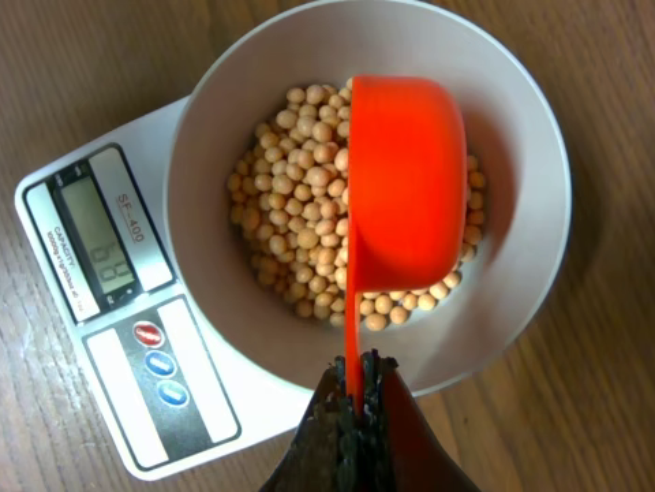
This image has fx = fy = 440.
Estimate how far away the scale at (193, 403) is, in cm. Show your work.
Actual size ≈ 15.1 cm
Edges: (94, 141), (227, 454)
Apparent size = √((227 − 94)² + (454 − 141)²) = 340 px
Depth = focal length × actual size ÷ apparent size = 440 × 15.1 ÷ 340 = 19.5 cm
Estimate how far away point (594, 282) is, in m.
0.211
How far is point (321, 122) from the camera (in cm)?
15.8
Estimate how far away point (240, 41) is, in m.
0.127
